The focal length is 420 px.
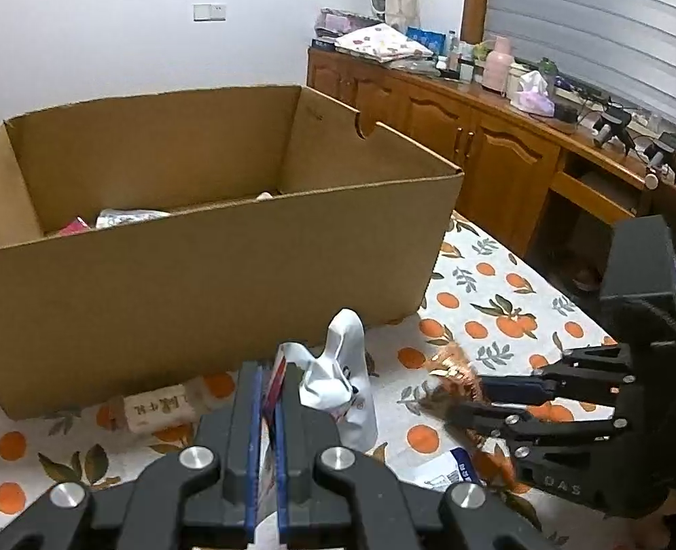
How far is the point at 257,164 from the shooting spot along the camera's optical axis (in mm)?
431

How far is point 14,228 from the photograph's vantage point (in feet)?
0.812

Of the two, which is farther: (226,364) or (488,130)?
(488,130)

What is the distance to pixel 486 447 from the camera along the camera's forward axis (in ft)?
0.780

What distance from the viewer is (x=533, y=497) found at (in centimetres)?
20.9

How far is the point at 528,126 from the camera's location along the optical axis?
123.8cm

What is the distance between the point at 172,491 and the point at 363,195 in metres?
0.179

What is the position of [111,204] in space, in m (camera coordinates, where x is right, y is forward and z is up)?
(-0.220, 0.364, 0.070)

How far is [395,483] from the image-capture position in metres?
0.073

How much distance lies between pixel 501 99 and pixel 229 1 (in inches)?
54.52

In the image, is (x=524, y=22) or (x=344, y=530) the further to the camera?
(x=524, y=22)

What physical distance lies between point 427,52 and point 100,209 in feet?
5.940

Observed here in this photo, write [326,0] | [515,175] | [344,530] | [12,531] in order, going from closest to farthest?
1. [12,531]
2. [344,530]
3. [515,175]
4. [326,0]

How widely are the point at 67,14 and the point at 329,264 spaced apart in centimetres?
196.1

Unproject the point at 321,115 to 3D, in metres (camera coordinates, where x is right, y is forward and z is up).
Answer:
(-0.013, 0.382, 0.152)

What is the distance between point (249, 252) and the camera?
20.1cm

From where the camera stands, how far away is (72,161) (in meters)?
0.319

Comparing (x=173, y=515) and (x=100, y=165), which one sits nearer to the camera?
(x=173, y=515)

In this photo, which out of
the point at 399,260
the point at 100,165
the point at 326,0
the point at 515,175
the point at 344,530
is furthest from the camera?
the point at 326,0

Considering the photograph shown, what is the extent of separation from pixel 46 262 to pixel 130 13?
198.2 cm

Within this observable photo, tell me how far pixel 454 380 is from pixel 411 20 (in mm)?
2144

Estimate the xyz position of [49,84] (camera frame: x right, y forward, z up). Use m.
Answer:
(-1.298, 1.444, 0.894)

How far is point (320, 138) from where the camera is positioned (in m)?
0.387
